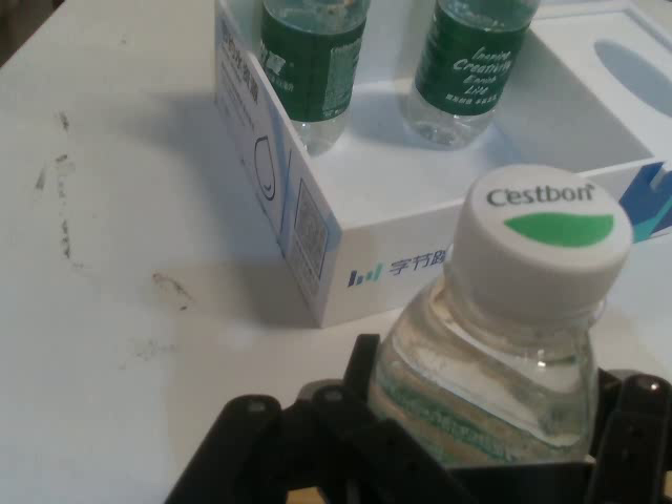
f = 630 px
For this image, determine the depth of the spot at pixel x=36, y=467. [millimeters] 266 mm
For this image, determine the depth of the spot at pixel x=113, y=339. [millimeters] 309 mm
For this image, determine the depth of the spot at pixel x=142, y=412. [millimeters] 288 mm
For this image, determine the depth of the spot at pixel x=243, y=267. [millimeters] 351 mm
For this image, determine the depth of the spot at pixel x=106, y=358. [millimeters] 302 mm
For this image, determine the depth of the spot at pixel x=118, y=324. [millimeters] 315 mm
